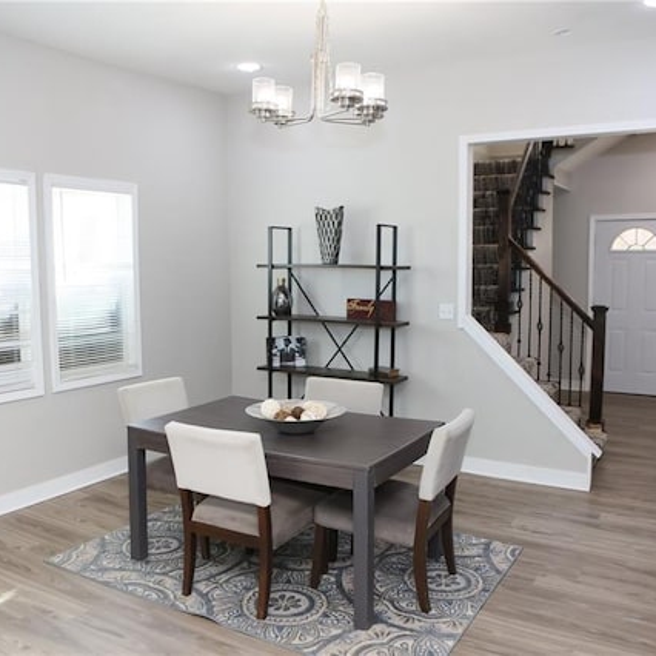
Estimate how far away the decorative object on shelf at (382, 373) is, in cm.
500.0
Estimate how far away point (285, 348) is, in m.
5.410
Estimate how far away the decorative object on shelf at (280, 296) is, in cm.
540.2
